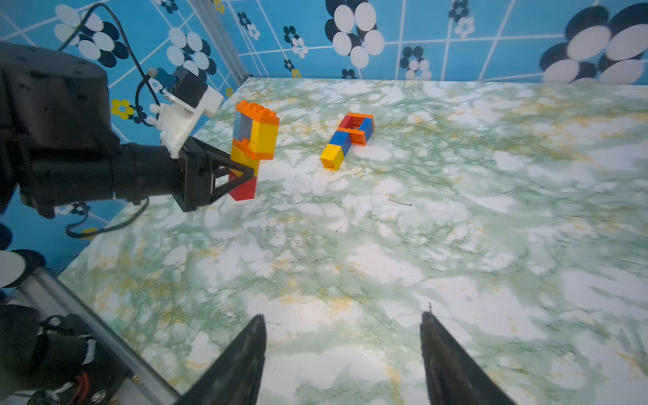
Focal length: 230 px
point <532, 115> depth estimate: 17.3 in.
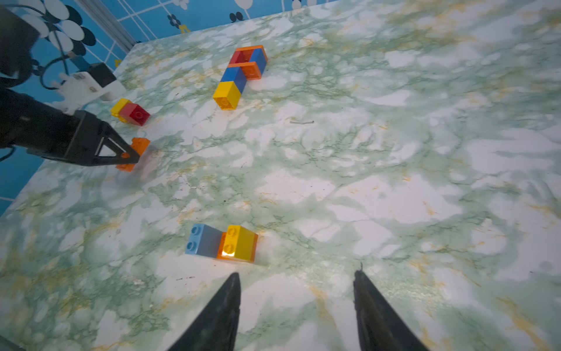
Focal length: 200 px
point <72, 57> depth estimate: 21.6 in.
